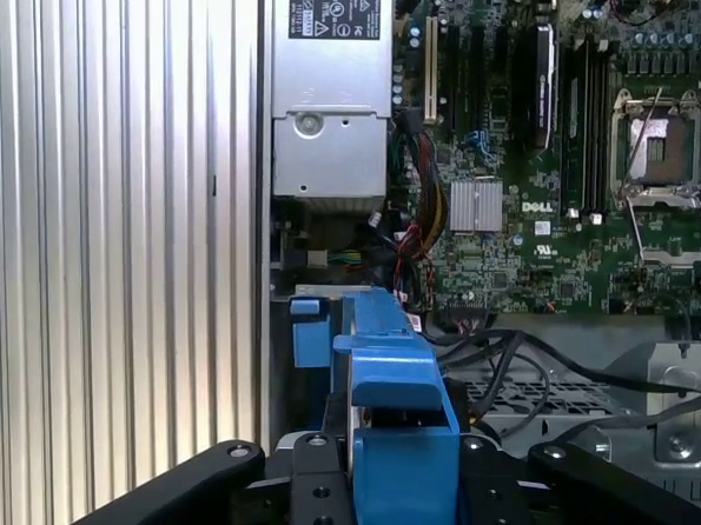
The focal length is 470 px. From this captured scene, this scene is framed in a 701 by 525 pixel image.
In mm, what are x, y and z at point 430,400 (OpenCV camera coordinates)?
(17, 29, 99)

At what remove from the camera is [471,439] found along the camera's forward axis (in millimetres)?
115

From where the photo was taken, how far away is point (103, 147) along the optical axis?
41.7 centimetres

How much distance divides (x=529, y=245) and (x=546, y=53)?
15.2cm

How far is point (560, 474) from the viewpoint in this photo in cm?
9.9

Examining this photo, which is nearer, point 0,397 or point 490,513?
point 490,513

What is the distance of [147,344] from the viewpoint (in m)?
0.42

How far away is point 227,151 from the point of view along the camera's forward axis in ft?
1.39

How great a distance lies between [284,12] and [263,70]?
0.108 feet

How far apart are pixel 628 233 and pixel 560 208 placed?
0.07 metres

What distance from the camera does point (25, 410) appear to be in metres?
0.42

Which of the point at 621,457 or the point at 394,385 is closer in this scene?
the point at 394,385

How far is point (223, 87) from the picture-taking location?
42.1 centimetres

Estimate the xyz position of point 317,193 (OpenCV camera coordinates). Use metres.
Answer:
(-0.018, -0.038, 0.258)

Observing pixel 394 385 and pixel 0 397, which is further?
pixel 0 397

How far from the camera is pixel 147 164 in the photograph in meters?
0.42

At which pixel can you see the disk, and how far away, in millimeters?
[401,433], 96 millimeters

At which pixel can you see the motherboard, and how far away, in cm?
(531, 216), 40.3 cm

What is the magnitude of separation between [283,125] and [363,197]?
0.06 metres

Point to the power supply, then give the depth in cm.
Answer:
(331, 110), 25.6 cm
